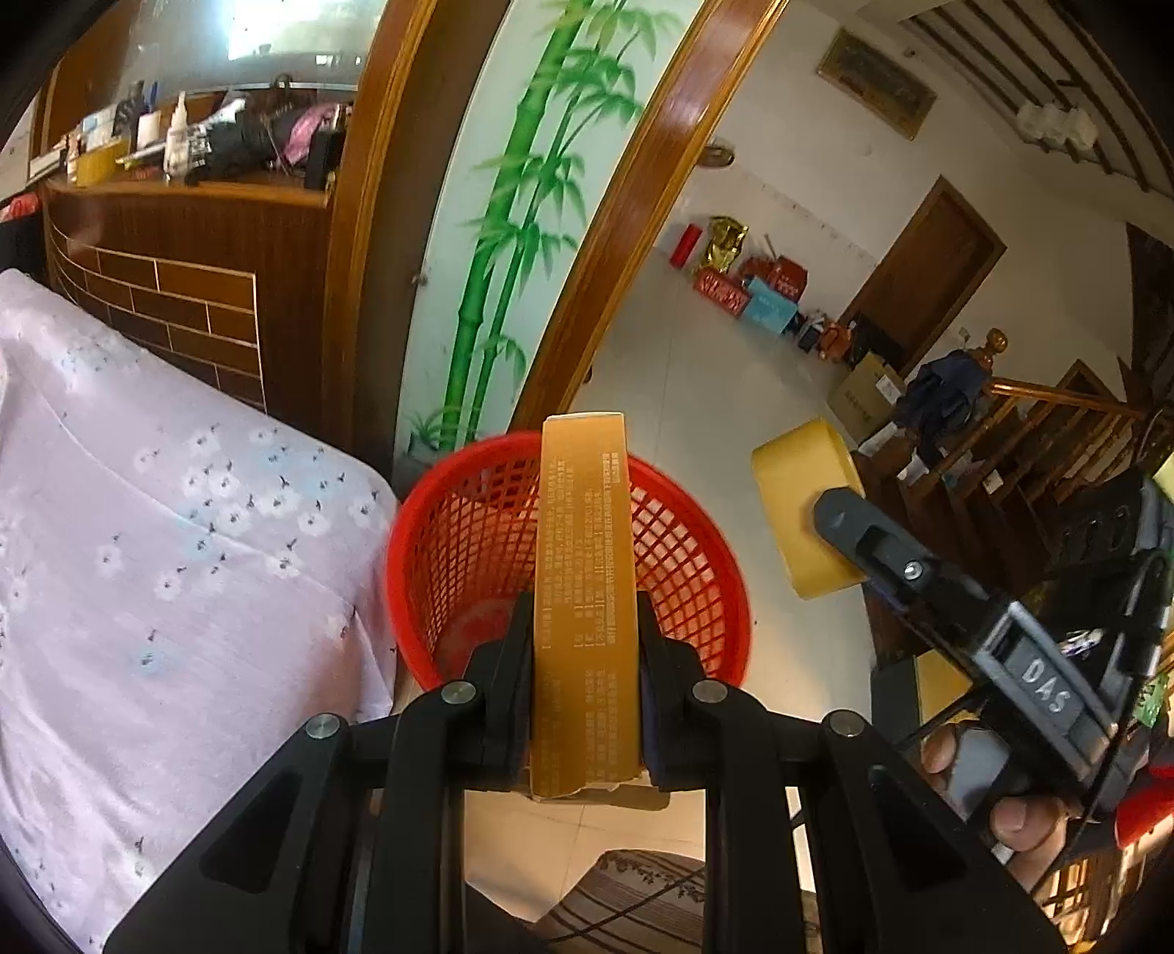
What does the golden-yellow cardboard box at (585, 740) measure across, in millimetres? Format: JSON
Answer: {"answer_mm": 22}
